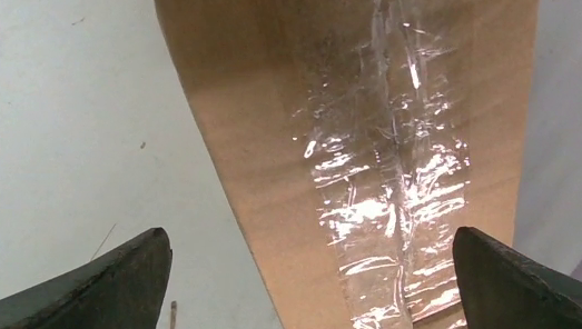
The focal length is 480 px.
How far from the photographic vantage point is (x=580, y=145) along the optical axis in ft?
1.888

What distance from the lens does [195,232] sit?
0.270 metres

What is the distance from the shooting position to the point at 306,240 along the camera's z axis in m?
0.157

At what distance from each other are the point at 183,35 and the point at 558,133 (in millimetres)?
515

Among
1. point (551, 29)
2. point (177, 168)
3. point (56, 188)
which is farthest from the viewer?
point (551, 29)

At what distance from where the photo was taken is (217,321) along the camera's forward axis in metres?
0.308

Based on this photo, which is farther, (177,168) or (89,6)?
(177,168)

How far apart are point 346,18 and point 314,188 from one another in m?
0.051

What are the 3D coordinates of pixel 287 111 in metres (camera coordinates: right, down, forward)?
(-0.001, -0.014, 0.132)

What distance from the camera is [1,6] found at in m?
0.179

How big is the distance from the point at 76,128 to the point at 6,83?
31 mm

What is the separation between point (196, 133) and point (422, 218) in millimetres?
129

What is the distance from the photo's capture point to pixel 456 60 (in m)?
0.137

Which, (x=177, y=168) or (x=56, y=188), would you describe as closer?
(x=56, y=188)

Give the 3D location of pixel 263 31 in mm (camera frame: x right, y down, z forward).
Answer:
(-7, -33, 119)

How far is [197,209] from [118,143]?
60 mm

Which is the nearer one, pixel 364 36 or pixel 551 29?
pixel 364 36

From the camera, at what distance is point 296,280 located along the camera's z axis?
16.6 centimetres

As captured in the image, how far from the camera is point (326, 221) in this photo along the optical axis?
154mm

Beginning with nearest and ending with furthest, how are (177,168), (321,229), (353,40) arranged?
(353,40) < (321,229) < (177,168)

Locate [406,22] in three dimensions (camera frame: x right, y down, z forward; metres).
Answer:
(0.031, -0.038, 0.128)

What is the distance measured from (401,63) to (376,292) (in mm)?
88

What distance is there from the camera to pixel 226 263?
0.294 m
